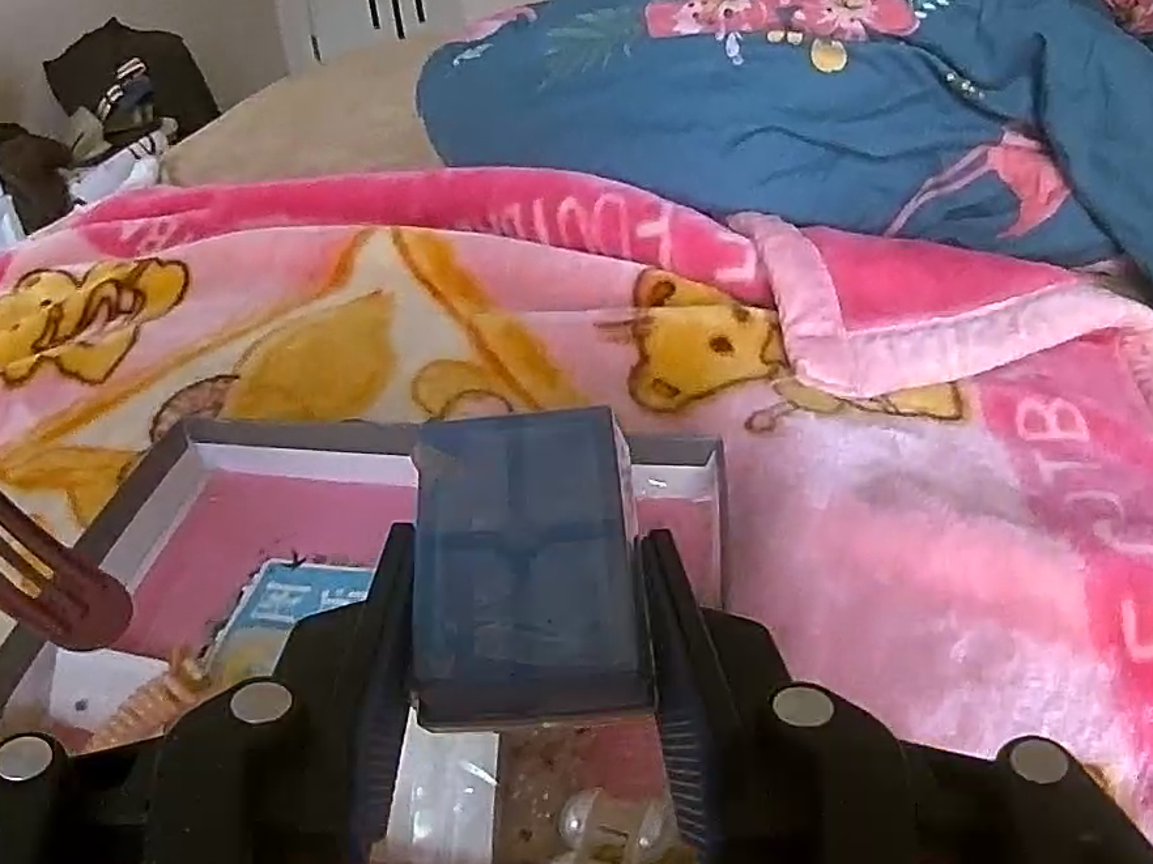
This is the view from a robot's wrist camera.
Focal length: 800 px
Do you know how wide the small blue box is, in cm?

A grasp on the small blue box requires a jaw opening of about 2.9 cm.

What's the depth of the small blue box in this frame, in cm?

The distance between the lens and the small blue box is 10.2 cm.

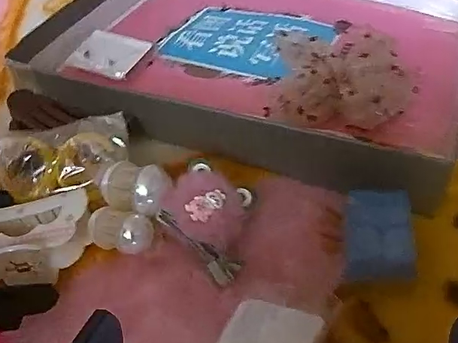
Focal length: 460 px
What's the depth of the grey shallow box near (337, 161) in this frame, in cm?

The distance between the lens and the grey shallow box near (337, 161) is 22.4 cm.

